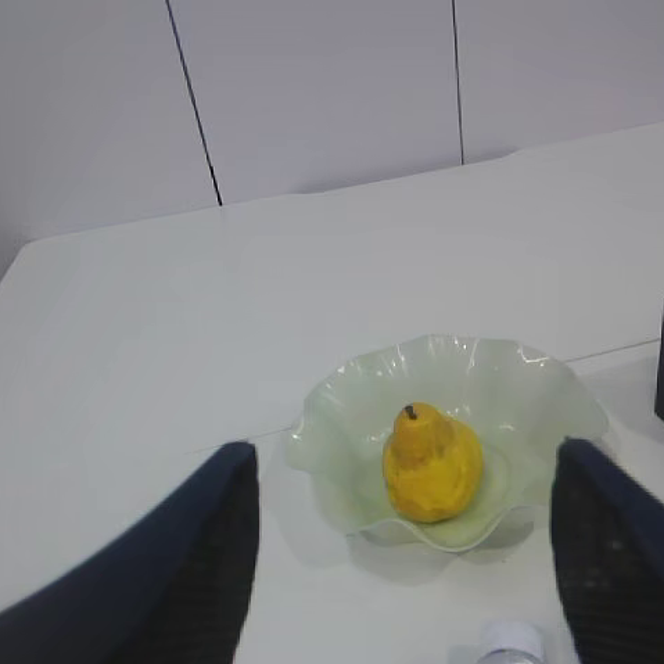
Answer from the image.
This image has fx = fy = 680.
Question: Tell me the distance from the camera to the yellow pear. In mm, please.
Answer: Close to 434 millimeters.

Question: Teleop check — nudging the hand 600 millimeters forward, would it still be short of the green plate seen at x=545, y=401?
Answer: No

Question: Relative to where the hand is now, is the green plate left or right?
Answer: Right, I think.

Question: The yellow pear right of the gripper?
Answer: Yes

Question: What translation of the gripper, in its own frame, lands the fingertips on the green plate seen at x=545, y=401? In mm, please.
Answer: Move 111 millimeters right, 175 millimeters down and 352 millimeters forward.

